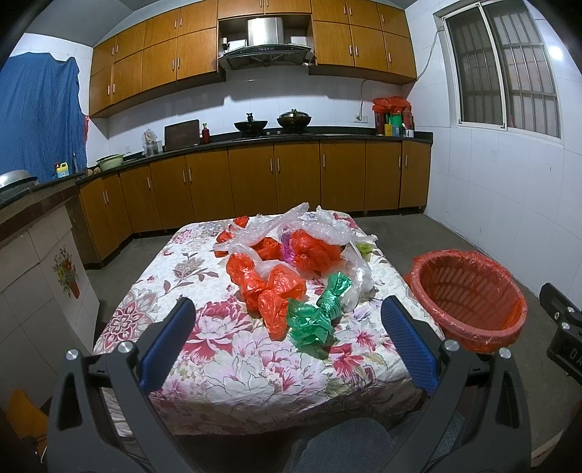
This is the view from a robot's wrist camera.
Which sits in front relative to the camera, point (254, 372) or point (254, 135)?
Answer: Point (254, 372).
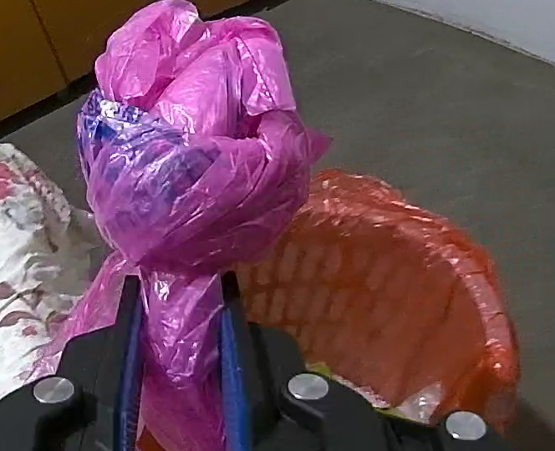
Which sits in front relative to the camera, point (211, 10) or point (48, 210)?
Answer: Point (48, 210).
